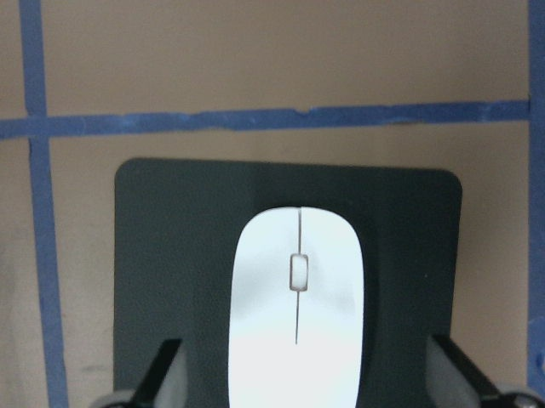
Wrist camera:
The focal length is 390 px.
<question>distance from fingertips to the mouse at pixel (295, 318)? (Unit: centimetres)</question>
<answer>Measured from the fingertips, the mouse at pixel (295, 318) is 1.3 centimetres away.</answer>
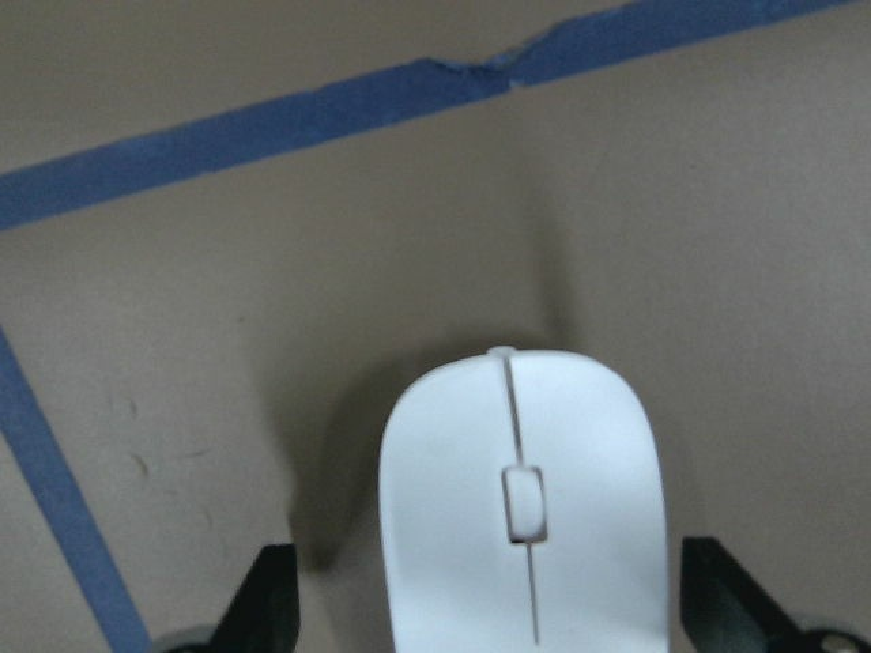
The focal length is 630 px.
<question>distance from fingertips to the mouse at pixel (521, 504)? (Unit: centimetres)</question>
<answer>Measured from the fingertips, the mouse at pixel (521, 504) is 4.2 centimetres away.</answer>
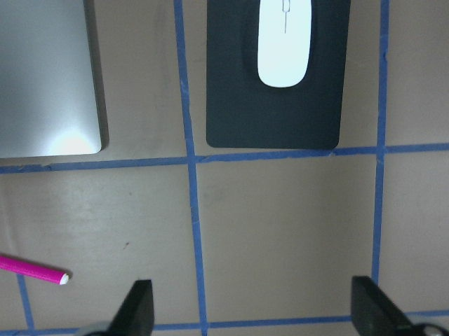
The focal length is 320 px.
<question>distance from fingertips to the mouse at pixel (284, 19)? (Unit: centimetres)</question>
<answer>Measured from the fingertips, the mouse at pixel (284, 19) is 30.3 centimetres away.</answer>
